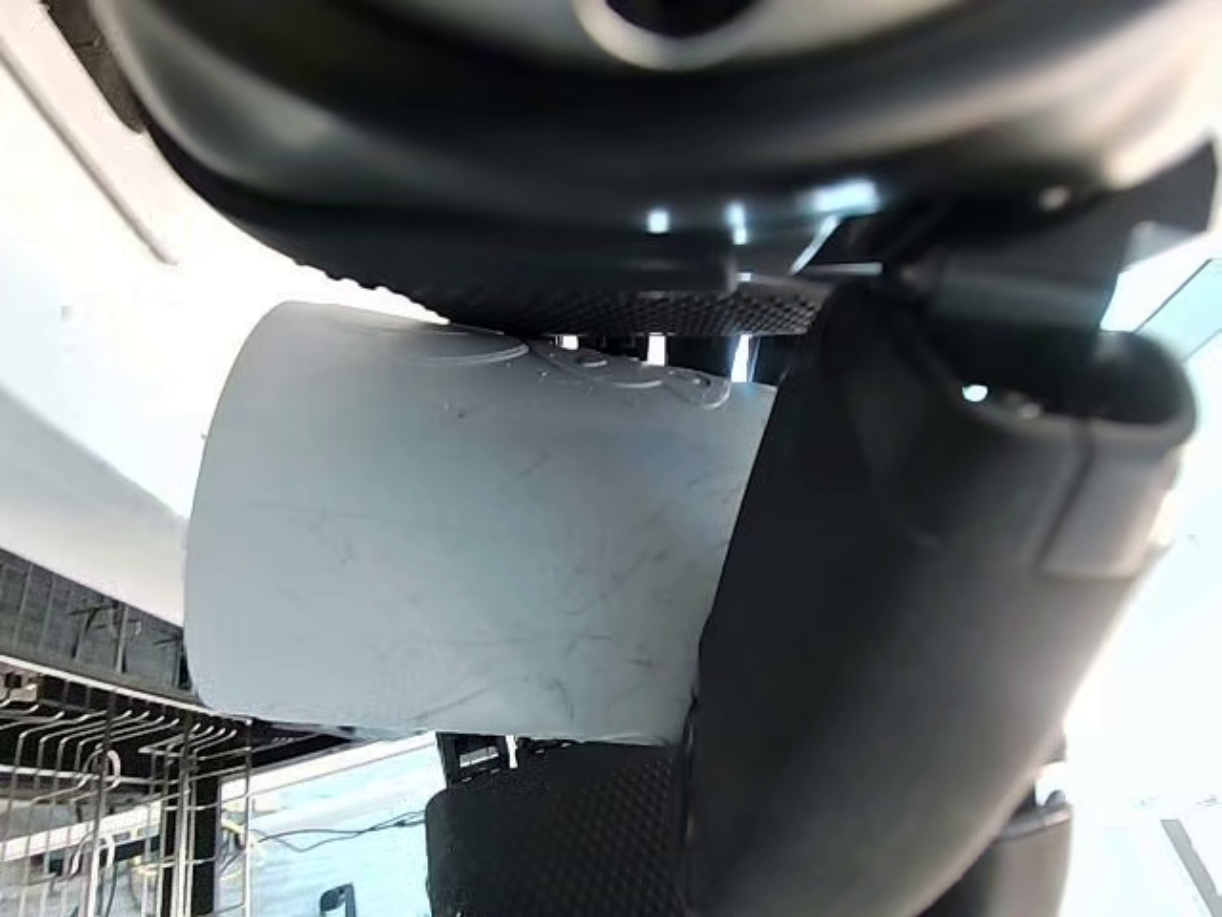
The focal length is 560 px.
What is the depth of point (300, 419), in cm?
8.6
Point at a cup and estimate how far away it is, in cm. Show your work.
Location: (459, 556)
Edge pixels: (434, 730), (502, 339)
Apparent span = sqrt((502 - 434)**2 + (730 - 339)**2) = 397 px
True span ~ 6.4 cm
Distance = focal length * true span / apparent span = 560 * 6.4 / 397 = 9.0 cm
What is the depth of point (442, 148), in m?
0.051
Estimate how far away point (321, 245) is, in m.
0.063
